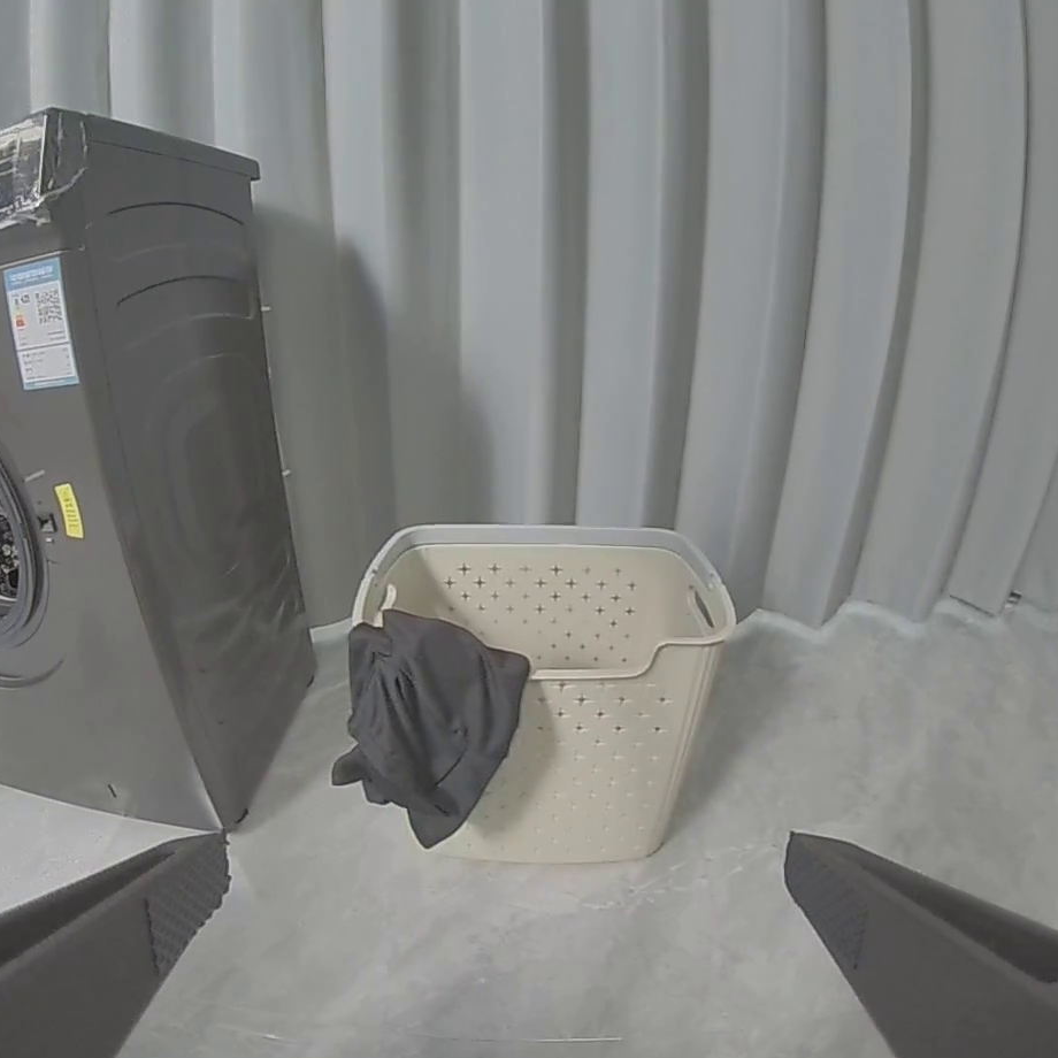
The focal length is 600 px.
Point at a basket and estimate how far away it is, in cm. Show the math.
Location: (623, 618)
Edge pixels: (538, 861), (545, 527)
Apparent span = √((545 - 538)² + (861 - 527)²) = 334 px
True span ≈ 42.1 cm
Depth = focal length · true span / apparent span = 600 · 42.1 / 334 = 75.6 cm
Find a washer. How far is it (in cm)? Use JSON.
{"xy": [25, 470], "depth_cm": 50.0}
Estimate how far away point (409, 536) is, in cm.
75.9
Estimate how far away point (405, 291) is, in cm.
89.6
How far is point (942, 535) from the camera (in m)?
1.030
